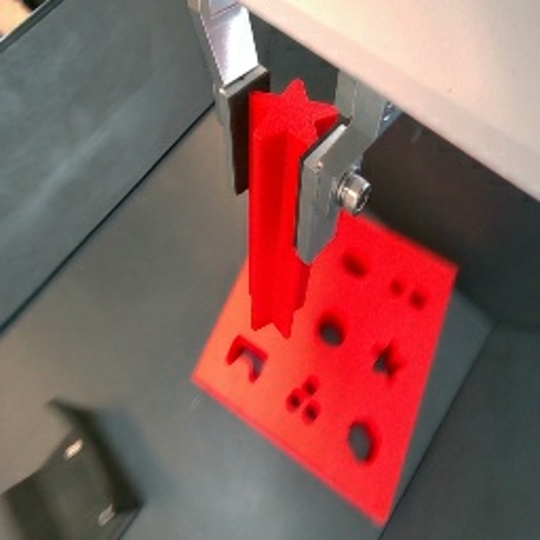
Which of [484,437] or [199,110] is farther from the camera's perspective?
[199,110]

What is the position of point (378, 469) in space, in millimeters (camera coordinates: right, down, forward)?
(117, 152, 332)

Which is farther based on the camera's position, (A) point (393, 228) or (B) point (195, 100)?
(B) point (195, 100)

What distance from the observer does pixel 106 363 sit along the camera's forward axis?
443 mm

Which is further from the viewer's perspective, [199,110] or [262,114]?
[199,110]

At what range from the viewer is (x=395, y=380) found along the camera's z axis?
14.06 inches

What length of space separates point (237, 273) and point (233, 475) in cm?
19.6

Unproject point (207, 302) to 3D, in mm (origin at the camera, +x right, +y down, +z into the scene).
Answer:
(-78, 34, 458)

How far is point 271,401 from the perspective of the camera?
1.186ft

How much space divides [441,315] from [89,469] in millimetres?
440

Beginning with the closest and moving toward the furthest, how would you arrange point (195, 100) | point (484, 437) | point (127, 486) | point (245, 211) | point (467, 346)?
1. point (484, 437)
2. point (127, 486)
3. point (467, 346)
4. point (245, 211)
5. point (195, 100)

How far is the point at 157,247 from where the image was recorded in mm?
491

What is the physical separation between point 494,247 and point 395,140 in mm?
143

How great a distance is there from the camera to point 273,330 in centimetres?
38.5

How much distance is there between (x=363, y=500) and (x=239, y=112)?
0.313 m

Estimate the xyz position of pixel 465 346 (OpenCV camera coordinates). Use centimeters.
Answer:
(25.2, 7.3, 40.9)

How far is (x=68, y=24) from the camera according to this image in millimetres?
465

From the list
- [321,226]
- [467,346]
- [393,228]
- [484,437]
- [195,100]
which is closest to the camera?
[321,226]

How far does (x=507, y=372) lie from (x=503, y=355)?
0.019m

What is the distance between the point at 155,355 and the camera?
1.449ft

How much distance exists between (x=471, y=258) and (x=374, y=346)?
0.479 ft

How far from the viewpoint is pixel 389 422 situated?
13.58 inches

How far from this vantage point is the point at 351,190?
103 mm
